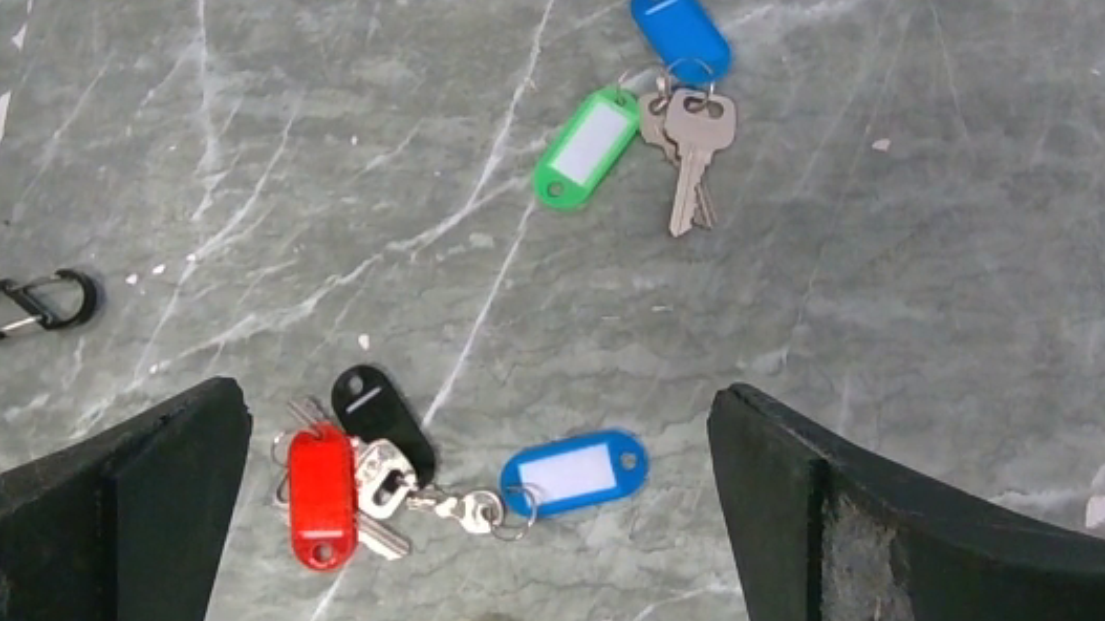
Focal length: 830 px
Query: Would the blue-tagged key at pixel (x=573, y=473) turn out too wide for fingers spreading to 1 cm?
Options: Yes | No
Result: Yes
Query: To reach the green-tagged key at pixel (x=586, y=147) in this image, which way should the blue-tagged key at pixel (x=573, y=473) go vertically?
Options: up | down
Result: up
